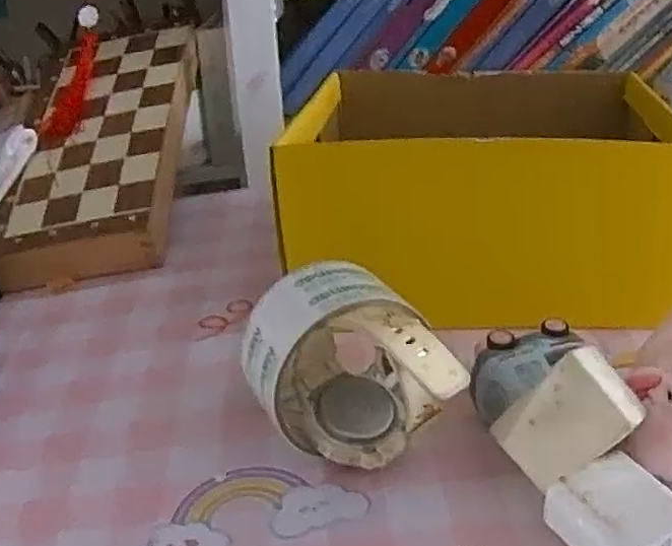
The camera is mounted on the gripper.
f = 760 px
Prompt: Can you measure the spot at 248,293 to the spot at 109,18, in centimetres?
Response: Around 51.3 cm.

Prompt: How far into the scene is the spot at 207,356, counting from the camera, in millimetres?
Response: 445 mm.

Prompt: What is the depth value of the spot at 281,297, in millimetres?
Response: Around 335 mm.

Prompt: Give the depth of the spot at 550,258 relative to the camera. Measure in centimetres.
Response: Around 41.2 cm.

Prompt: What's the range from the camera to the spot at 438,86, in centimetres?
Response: The depth is 57.3 cm.

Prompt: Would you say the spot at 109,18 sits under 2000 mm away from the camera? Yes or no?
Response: yes

